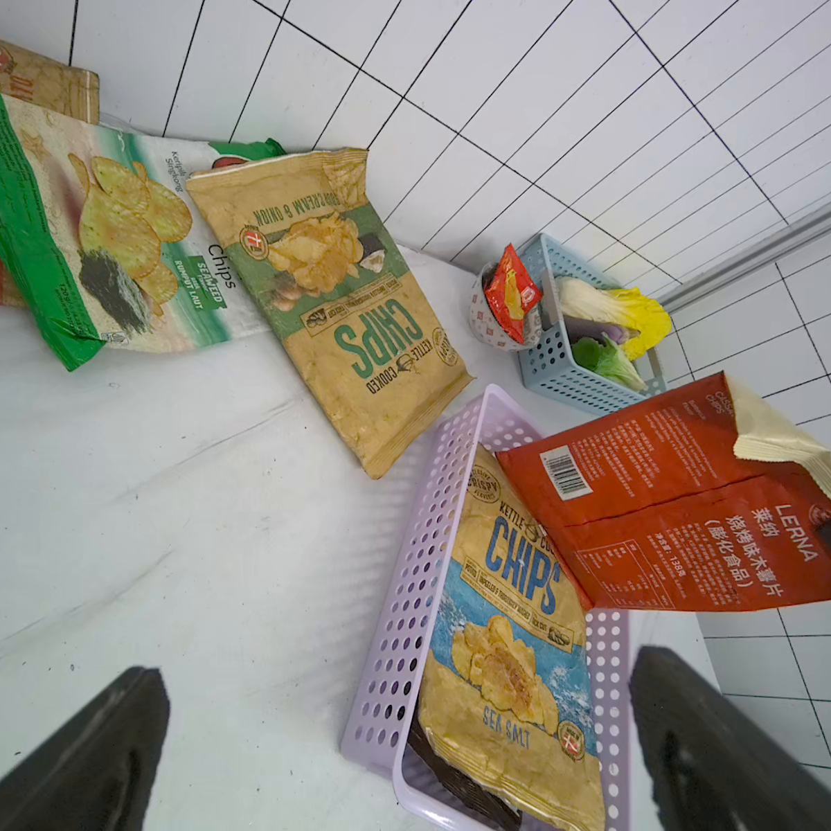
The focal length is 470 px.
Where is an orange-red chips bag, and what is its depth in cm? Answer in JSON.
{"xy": [660, 494], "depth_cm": 38.7}
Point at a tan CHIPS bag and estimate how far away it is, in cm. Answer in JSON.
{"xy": [296, 223], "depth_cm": 45.4}
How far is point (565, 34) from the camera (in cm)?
43.1
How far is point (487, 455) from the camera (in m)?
0.507
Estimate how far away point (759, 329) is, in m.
0.798
